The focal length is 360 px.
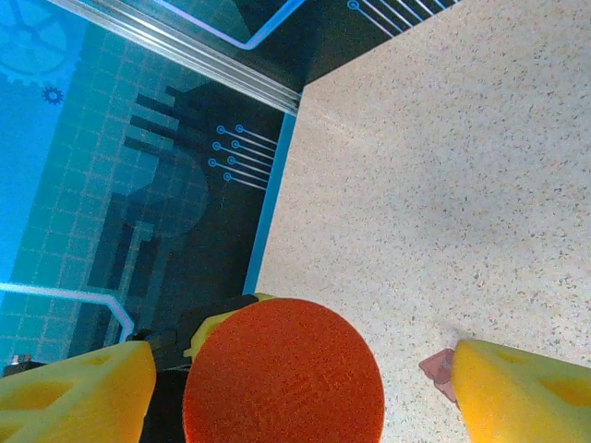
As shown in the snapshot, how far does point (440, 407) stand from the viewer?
1.145 ft

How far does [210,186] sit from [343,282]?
0.39m

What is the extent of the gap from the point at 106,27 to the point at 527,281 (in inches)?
29.84

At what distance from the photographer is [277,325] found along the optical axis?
10.0cm

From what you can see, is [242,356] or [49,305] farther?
[49,305]

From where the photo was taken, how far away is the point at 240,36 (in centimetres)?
65.9

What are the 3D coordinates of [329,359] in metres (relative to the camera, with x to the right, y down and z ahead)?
(0.008, 0.035, 0.095)

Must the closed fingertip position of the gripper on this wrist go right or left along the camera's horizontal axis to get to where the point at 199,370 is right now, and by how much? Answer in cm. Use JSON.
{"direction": "left", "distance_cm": 2.7}

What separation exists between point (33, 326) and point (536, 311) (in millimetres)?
718

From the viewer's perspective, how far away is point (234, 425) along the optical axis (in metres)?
0.09

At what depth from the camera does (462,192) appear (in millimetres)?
388

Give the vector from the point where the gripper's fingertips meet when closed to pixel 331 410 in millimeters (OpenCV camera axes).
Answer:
(7, 11, -4)

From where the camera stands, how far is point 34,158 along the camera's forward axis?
0.60 metres

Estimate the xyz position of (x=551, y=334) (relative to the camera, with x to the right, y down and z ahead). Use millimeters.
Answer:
(205, 88, 287)

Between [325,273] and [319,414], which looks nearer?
[319,414]

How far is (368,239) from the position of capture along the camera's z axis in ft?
1.61

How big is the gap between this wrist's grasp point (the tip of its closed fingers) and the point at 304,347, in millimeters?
4

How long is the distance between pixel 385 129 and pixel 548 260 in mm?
289

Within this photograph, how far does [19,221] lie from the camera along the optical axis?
59.1 cm

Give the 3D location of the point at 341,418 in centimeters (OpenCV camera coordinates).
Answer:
(1.1, 4.8, 8.8)

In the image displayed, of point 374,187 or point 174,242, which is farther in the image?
point 174,242

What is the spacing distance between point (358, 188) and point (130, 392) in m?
0.48

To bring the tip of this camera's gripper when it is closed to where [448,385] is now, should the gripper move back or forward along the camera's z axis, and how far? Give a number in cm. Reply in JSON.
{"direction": "forward", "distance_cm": 23.2}

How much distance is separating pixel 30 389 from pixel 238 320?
4.8 centimetres

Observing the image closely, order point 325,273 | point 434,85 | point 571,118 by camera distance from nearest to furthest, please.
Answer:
point 571,118 < point 434,85 < point 325,273

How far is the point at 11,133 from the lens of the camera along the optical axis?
1.919 feet

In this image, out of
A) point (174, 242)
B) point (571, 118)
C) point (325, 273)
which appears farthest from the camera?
point (174, 242)
